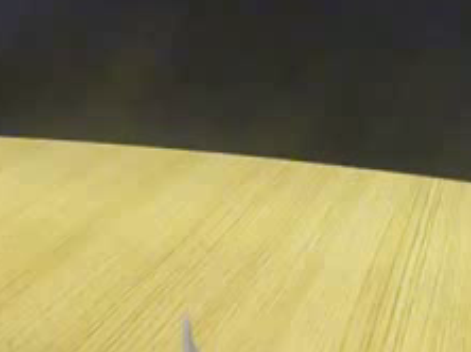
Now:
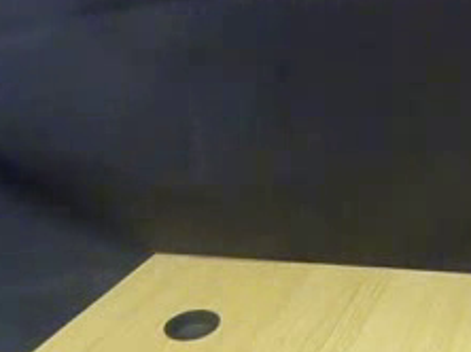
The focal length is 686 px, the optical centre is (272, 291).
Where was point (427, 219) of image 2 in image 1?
[55, 79]
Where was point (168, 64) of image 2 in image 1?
out of view
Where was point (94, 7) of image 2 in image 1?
out of view
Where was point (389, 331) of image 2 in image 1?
out of view
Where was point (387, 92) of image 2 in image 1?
out of view
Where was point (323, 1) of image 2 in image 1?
out of view
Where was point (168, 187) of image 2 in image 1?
out of view
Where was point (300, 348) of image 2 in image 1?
out of view
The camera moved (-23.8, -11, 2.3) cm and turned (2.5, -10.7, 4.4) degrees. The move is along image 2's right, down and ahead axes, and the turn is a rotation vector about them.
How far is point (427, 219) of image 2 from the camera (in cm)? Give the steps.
Match in image 1: (55, 79)
Lens distortion: too large to triangulate
Depth by eye ≈ 58.8 cm
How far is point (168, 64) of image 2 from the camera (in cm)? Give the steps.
Match in image 1: out of view, so can't triangulate
Depth by eye ≈ 57.6 cm
